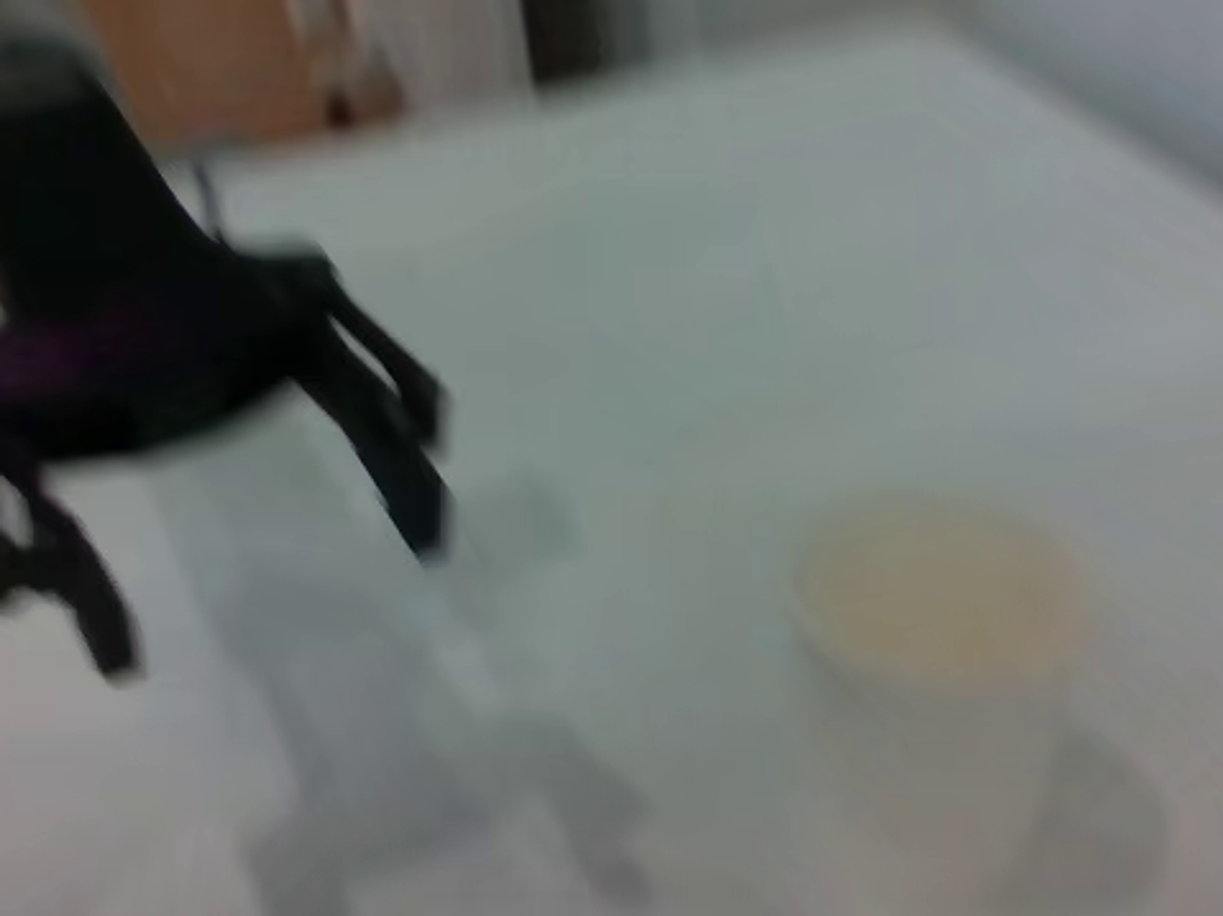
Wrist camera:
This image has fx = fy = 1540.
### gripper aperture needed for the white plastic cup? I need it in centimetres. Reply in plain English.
It's about 7.6 cm across.

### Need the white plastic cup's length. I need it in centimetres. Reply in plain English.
About 11.0 cm, I think.

